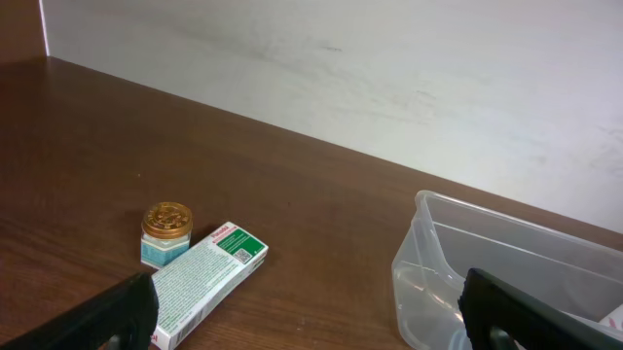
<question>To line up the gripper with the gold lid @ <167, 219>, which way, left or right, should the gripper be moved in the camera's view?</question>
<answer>Left</answer>
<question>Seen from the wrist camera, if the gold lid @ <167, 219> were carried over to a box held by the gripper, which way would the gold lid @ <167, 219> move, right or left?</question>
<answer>Right</answer>
